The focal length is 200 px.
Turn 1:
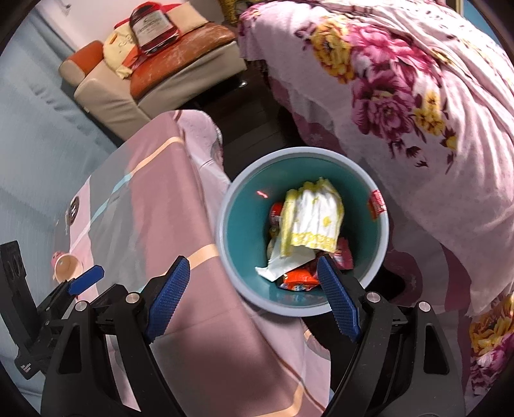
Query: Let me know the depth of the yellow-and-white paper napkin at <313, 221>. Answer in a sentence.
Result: The yellow-and-white paper napkin at <313, 221> is at a depth of 298 millimetres.
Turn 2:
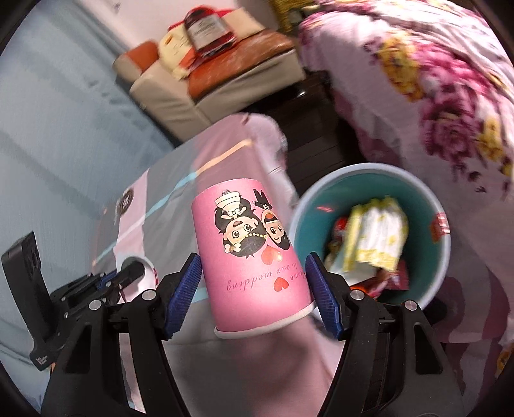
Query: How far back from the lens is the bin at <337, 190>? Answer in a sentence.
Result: From where the picture was taken, the bin at <337, 190> is about 297 millimetres away.
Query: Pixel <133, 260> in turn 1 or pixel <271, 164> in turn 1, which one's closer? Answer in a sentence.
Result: Looking at pixel <271, 164> in turn 1 and pixel <133, 260> in turn 1, the camera sits closer to pixel <133, 260> in turn 1.
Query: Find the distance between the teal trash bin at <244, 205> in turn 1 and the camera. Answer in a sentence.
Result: The teal trash bin at <244, 205> in turn 1 appears at a camera distance of 329 millimetres.
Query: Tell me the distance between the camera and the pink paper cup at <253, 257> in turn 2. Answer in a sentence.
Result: The pink paper cup at <253, 257> in turn 2 sits 93 millimetres from the camera.
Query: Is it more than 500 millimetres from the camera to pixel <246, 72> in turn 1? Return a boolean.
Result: True
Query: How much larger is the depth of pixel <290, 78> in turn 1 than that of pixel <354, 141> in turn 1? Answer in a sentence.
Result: Relative to the camera, pixel <290, 78> in turn 1 is deeper than pixel <354, 141> in turn 1 by 93 millimetres.
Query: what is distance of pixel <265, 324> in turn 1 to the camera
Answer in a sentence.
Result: The estimated depth of pixel <265, 324> in turn 1 from the camera is 236 millimetres.
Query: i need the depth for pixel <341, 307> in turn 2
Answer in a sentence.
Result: The distance from the camera to pixel <341, 307> in turn 2 comes out to 65 millimetres.
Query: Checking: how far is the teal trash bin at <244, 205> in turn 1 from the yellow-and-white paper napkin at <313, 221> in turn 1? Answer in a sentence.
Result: In the real scene, the teal trash bin at <244, 205> in turn 1 and the yellow-and-white paper napkin at <313, 221> in turn 1 are separated by 116 millimetres, point to point.
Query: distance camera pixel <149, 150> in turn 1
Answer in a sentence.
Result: The estimated depth of pixel <149, 150> in turn 1 from the camera is 319 millimetres.
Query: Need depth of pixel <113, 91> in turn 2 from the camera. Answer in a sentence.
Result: The distance from the camera to pixel <113, 91> in turn 2 is 721 millimetres.
